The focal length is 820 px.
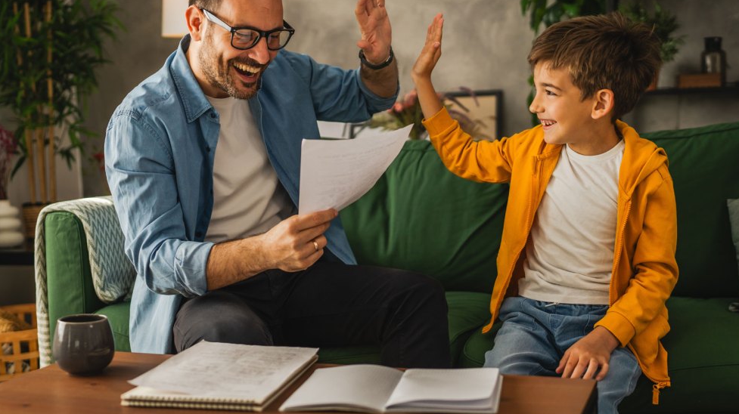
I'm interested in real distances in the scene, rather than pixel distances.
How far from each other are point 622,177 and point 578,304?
11.0 inches

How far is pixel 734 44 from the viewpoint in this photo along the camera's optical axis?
3.40m

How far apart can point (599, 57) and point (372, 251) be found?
86cm

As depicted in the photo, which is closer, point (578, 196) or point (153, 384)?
point (153, 384)

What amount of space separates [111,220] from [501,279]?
1.02 metres

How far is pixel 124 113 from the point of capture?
1.65 m

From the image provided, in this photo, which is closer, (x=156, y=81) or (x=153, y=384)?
(x=153, y=384)

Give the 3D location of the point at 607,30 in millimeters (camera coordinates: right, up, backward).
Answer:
(512, 380, -1743)

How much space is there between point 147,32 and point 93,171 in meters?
0.76

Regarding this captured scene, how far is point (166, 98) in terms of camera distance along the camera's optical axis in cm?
170

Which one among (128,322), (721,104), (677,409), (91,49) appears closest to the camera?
(677,409)

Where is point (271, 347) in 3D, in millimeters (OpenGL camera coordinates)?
(-160, -230, -1347)

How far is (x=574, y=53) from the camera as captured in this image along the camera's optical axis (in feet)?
5.61

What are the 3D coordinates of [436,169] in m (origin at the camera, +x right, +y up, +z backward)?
(0.19, 0.10, -2.28)

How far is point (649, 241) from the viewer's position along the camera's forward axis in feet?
5.51

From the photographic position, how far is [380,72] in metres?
1.92

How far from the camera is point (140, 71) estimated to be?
4.24 meters

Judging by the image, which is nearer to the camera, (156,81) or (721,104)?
(156,81)

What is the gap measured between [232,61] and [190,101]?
126 mm

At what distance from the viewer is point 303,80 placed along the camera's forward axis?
1.96 metres

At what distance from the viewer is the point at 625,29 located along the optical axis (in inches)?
69.5

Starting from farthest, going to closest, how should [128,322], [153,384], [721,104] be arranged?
[721,104] > [128,322] > [153,384]

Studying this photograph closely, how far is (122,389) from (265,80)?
2.91 feet
